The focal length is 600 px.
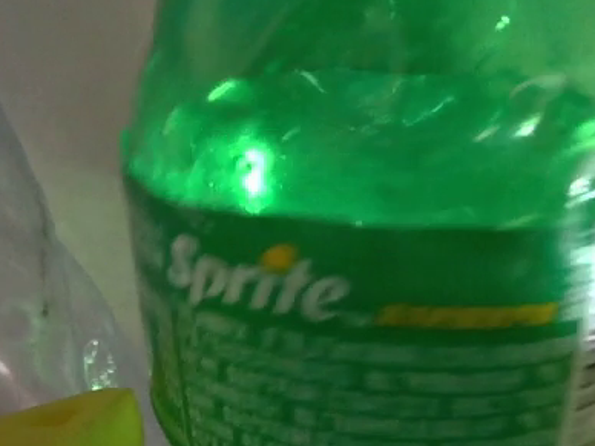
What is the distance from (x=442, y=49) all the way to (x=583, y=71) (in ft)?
0.075

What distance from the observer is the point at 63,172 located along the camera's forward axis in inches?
4.43

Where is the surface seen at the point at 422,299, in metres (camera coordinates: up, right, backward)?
(-0.007, 0.011, -0.053)

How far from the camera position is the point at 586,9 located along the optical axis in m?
0.082

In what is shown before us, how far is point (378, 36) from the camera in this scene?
0.080 m

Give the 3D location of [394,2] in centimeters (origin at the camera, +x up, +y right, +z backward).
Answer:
(3.0, 1.3, -7.9)

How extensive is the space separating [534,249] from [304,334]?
0.072ft

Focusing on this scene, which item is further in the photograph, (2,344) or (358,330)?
(2,344)

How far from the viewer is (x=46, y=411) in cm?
8.5

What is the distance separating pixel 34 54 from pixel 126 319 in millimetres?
56

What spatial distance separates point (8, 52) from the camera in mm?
101

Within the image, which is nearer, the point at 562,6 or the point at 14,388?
the point at 562,6

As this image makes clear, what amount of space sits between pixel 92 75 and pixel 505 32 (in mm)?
66

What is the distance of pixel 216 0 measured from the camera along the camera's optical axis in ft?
0.294

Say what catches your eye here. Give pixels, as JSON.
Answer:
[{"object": "green Sprite bottle", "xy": [411, 221]}]

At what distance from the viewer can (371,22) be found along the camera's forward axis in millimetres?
80

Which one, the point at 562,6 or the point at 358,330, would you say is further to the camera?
the point at 562,6

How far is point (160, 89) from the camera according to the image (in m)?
0.099
